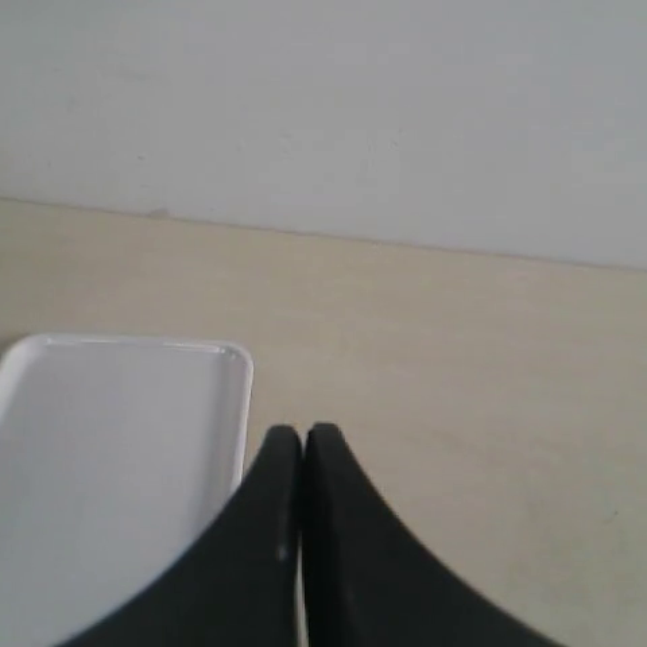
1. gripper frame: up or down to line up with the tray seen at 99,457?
down
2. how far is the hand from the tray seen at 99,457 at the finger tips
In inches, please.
14.8 inches
